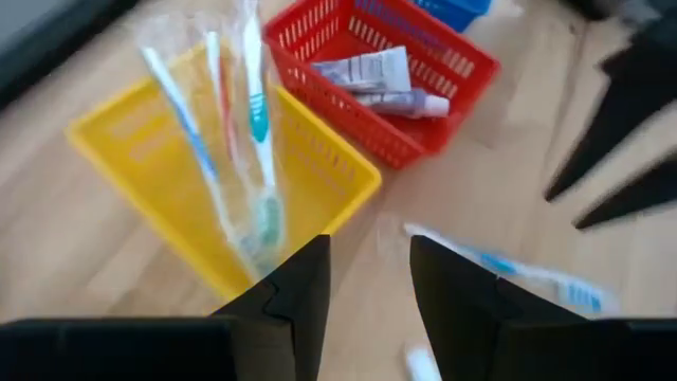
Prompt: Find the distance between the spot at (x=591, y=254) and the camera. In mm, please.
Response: 276mm.

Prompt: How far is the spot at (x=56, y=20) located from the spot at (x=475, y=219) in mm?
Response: 358mm.

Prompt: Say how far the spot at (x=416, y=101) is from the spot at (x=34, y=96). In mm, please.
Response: 289mm.

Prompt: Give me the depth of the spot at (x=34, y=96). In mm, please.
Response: 251mm.

